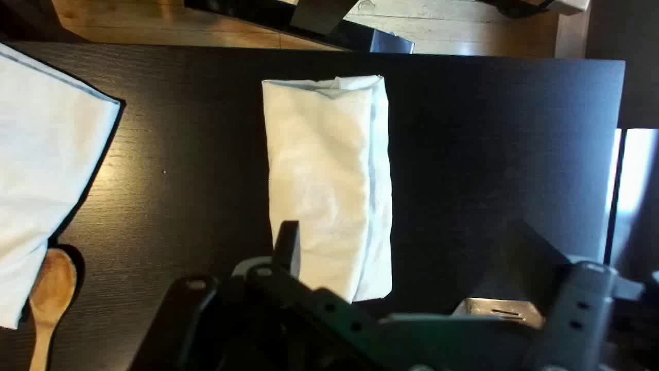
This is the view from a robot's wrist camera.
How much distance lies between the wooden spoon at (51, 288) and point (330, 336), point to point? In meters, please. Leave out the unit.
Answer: 0.451
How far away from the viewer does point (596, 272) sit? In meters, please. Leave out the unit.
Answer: 0.114
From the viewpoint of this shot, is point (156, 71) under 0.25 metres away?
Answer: nope
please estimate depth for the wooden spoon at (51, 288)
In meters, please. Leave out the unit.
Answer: 0.409
